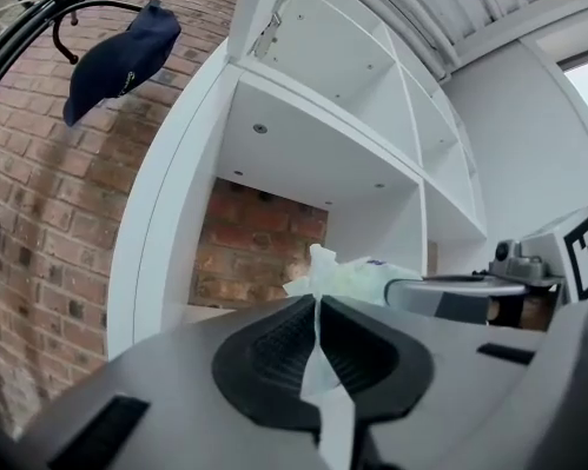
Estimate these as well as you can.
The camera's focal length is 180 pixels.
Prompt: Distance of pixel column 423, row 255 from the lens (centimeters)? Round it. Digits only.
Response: 20

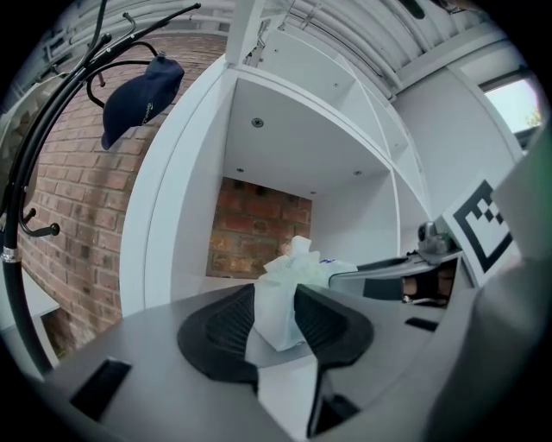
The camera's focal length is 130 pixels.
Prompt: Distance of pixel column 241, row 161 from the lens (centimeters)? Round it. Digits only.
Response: 22

